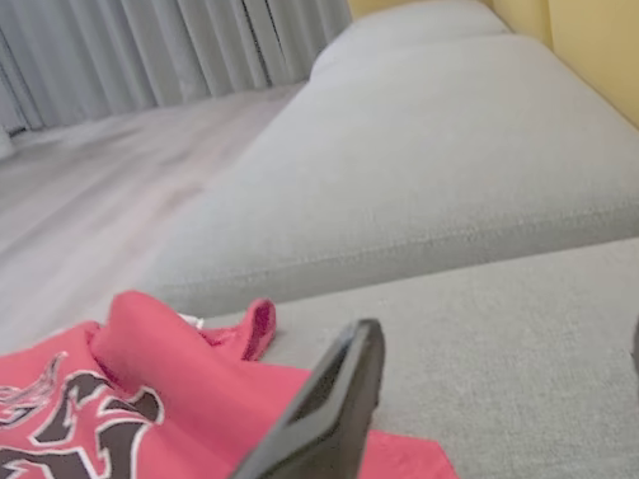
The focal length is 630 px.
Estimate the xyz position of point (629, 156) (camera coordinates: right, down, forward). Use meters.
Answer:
(0.308, -0.087, 0.588)

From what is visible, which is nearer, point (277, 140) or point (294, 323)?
point (294, 323)

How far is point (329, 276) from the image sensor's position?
1.932 ft

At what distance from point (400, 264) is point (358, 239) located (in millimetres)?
47

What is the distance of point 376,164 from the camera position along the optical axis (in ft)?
2.271

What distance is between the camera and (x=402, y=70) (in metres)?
1.147

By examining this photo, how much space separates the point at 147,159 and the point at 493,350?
99.37 inches

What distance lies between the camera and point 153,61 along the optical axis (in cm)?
373.9

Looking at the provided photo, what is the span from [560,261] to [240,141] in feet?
7.549

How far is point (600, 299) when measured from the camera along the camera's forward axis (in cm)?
31.7

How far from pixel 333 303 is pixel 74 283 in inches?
54.11

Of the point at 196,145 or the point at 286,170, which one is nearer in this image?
the point at 286,170

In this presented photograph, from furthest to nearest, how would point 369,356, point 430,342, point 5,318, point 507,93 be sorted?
point 5,318 > point 507,93 > point 430,342 > point 369,356

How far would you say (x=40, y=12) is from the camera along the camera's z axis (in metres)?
3.726

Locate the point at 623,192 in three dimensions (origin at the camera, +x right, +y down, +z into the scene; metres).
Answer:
(0.278, -0.047, 0.541)

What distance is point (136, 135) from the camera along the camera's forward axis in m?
3.185

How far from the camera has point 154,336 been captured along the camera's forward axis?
0.318 metres

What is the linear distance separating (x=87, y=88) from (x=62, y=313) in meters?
2.592

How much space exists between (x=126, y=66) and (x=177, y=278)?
3376 mm

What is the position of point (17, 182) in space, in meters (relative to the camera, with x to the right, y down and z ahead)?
(-1.134, -0.212, 2.858)

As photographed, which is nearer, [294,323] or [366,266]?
[294,323]

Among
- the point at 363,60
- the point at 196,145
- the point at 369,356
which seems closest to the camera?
the point at 369,356

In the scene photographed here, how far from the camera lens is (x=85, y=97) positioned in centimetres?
386.2
